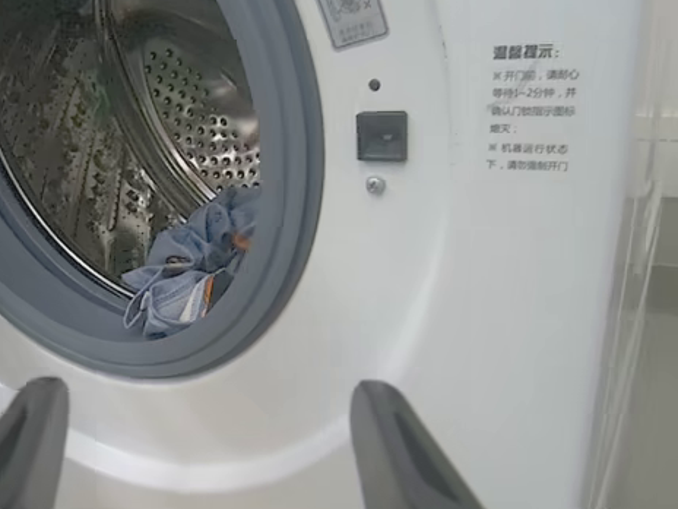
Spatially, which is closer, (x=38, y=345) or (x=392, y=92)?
(x=392, y=92)

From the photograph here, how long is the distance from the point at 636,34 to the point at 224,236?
1.137ft

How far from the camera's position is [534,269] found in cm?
29.7

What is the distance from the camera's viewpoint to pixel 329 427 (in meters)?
0.39

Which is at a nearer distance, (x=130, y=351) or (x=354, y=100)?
(x=354, y=100)

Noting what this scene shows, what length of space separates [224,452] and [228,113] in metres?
0.38

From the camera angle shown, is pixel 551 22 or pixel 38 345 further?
pixel 38 345

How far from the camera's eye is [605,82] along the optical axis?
0.857 ft

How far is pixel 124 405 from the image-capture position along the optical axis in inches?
18.16

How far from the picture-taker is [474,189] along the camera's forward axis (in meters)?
0.29

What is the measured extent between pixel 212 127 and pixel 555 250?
1.608ft

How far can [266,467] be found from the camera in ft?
1.36

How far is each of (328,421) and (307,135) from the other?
0.16 m

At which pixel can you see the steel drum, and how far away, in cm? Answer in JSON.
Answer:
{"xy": [116, 97], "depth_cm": 69.8}

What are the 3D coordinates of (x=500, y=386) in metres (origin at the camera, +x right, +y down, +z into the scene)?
(0.065, 0.057, 0.323)

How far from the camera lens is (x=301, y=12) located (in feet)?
1.01

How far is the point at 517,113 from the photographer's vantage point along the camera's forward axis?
0.901ft

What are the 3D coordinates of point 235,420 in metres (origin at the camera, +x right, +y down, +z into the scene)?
(-0.063, 0.100, 0.422)
